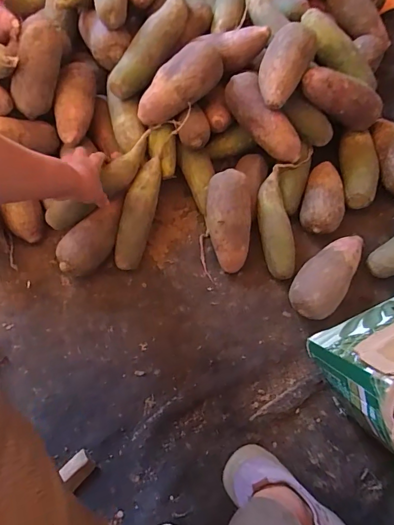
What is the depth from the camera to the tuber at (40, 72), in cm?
62.4
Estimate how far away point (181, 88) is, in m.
0.611
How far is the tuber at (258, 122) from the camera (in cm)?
66.0
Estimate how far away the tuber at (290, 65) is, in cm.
61.6
